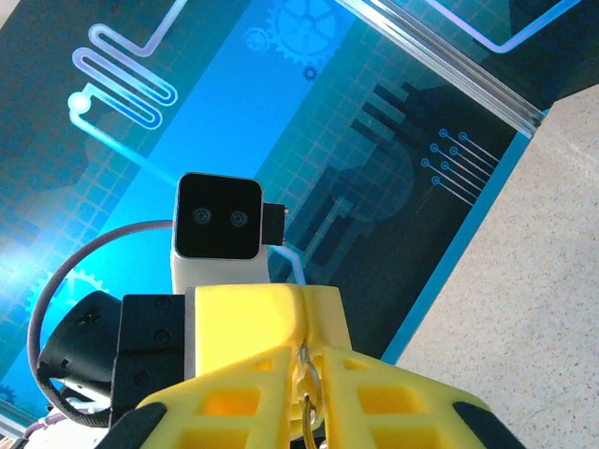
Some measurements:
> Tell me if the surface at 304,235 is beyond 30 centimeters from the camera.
yes
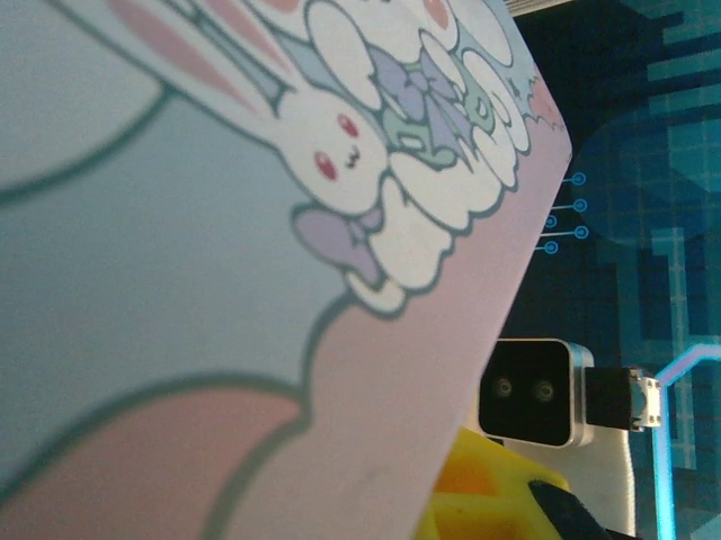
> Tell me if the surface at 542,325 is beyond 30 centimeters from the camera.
yes
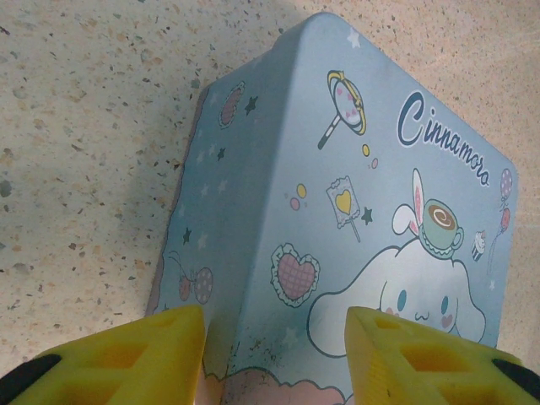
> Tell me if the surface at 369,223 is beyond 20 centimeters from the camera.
no
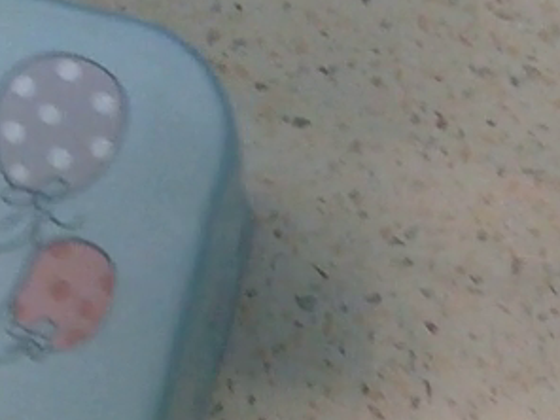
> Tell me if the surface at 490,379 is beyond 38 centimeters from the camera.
no
